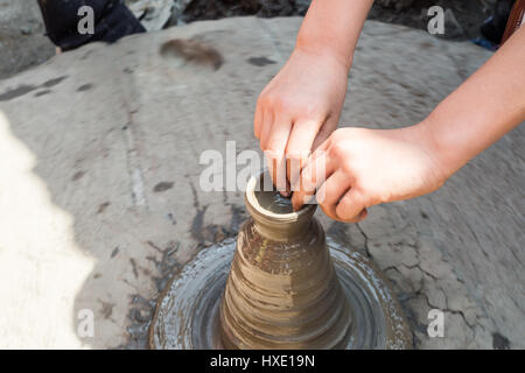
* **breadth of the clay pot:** 11.5 cm.
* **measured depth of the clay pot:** 71.0 cm.
